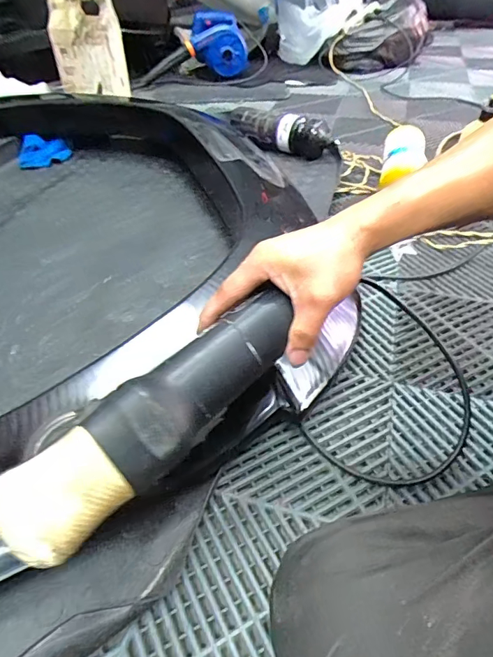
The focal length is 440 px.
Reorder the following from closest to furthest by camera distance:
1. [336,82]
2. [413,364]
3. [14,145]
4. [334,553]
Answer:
[334,553] < [413,364] < [14,145] < [336,82]

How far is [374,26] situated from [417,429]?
151.1cm

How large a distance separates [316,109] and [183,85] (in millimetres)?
438

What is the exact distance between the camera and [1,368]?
22.55 inches

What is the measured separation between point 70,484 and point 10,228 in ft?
2.293

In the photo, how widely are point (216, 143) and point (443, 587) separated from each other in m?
0.923

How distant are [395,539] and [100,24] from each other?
1.327 metres

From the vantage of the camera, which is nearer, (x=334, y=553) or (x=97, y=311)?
(x=334, y=553)

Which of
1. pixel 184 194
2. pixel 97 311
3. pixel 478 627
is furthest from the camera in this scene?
pixel 184 194

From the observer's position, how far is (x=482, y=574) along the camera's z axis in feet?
0.895

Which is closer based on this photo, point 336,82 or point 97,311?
point 97,311

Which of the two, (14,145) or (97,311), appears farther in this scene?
(14,145)

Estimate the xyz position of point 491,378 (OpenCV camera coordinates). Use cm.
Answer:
(31.1, 6.3, 56.5)

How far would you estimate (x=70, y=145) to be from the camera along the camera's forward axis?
3.524ft

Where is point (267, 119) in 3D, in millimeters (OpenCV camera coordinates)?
(48, -475, 1014)

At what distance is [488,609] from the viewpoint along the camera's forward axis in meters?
0.257

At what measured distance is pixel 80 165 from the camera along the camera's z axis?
3.392ft

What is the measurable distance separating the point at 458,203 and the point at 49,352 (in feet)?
1.681

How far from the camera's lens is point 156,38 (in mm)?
1445

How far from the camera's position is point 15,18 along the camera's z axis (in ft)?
4.368

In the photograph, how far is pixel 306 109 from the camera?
132.1cm

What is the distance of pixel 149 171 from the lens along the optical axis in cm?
101.6

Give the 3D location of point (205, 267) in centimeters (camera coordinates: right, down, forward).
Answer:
(-6.8, -10.3, 74.3)
